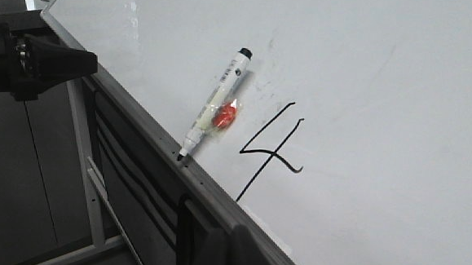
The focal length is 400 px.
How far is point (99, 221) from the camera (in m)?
1.30
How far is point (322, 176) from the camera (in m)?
0.32
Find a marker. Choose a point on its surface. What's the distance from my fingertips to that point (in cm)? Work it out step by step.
Where the fingertips would meet: at (232, 257), depth: about 11.7 cm
Marker: at (235, 72), depth: about 38.8 cm
Forward = object depth - fingertip depth = 38.8 - 11.7 = 27.1 cm
Right of the fingertips: about 0.5 cm
Down from the fingertips: about -10.6 cm
Total distance = sqrt(forward^2 + right^2 + down^2) = sqrt(27.1^2 + 0.5^2 + (-10.6)^2) = 29.1 cm
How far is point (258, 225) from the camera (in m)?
0.33
